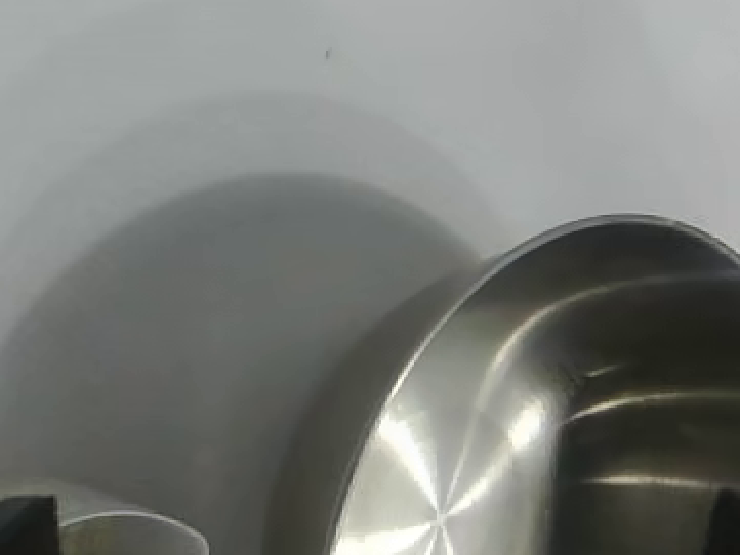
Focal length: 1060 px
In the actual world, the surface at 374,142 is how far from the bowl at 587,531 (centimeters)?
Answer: 15.8 cm
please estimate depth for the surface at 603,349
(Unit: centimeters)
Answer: 35.6 cm
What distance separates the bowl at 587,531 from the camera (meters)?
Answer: 0.373 m
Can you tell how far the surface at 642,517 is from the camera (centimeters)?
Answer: 36.5 cm
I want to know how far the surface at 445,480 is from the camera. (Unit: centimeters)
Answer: 36.2 cm
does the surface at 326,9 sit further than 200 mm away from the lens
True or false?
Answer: True
